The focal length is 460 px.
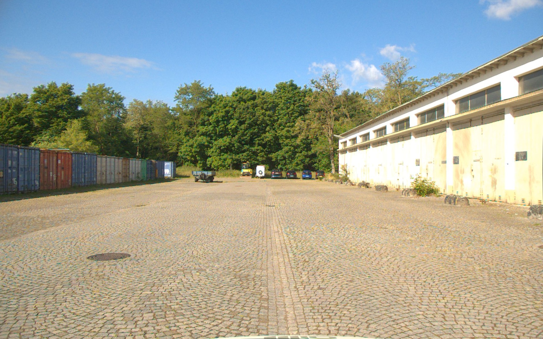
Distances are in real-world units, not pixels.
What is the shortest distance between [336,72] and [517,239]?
55150 mm

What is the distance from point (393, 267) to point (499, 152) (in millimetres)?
14541

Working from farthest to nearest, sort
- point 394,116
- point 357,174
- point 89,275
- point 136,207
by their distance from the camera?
1. point 357,174
2. point 394,116
3. point 136,207
4. point 89,275

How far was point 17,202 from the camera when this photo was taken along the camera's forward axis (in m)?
21.4

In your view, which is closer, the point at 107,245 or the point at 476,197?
the point at 107,245

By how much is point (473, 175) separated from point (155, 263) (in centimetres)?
1842

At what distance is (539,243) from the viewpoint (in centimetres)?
867

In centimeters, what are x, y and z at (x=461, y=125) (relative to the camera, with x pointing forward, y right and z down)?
(2311, 939, -200)

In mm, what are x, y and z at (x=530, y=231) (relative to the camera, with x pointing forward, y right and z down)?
(10315, 5749, 1403)

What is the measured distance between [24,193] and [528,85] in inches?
1031

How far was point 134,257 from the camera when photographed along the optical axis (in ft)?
26.4

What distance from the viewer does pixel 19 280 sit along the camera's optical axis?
6399mm

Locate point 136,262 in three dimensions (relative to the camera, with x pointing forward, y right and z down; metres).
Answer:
(7.76, -2.37, 1.56)

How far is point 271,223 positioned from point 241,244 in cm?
439

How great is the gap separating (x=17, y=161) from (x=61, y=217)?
12551mm

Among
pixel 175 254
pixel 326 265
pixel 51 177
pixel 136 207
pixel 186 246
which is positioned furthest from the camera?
pixel 51 177

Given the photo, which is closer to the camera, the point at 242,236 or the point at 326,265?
the point at 326,265

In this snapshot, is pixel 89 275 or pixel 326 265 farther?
pixel 326 265

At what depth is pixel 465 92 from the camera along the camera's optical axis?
22.3m

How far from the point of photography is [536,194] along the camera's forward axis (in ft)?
54.9

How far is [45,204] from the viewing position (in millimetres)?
20393

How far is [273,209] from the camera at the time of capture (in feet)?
63.9

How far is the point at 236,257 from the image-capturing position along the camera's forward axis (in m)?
8.29
